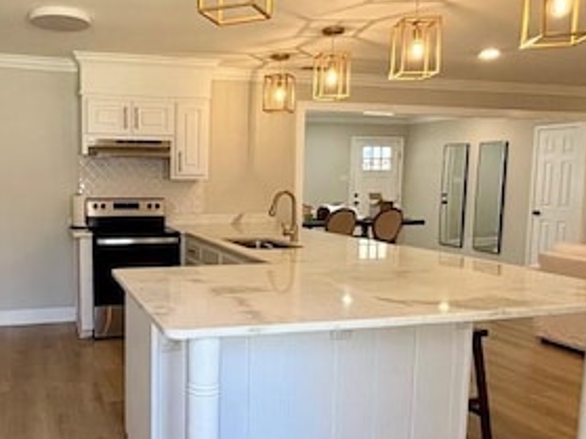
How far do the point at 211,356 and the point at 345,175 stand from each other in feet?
28.8

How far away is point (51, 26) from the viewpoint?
3.34 metres

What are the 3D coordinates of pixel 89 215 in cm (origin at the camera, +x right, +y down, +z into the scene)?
(-173, -3, 441)

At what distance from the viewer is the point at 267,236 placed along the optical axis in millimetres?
4453

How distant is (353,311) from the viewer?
1894mm

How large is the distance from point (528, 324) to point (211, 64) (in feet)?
11.8

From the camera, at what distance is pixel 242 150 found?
17.8 ft

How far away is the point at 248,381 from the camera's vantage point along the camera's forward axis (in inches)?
88.3

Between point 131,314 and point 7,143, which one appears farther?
point 7,143

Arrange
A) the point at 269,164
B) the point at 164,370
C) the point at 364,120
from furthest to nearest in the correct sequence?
the point at 364,120
the point at 269,164
the point at 164,370

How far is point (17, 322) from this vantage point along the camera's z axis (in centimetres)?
449

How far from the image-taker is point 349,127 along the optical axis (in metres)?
10.3

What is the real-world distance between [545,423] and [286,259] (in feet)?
5.45

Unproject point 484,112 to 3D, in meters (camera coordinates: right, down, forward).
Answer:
(1.93, -1.15, 6.73)

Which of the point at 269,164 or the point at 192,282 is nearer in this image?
the point at 192,282

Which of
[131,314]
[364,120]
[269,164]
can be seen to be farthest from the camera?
[364,120]

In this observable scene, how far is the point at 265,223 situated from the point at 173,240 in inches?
40.7

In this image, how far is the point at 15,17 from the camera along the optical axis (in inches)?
129

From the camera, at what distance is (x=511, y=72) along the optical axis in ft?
20.2

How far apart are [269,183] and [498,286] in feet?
11.0

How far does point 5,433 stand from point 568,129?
23.9 feet

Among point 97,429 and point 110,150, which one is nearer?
point 97,429

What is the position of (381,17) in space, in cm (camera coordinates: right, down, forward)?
(50, -130, 387)
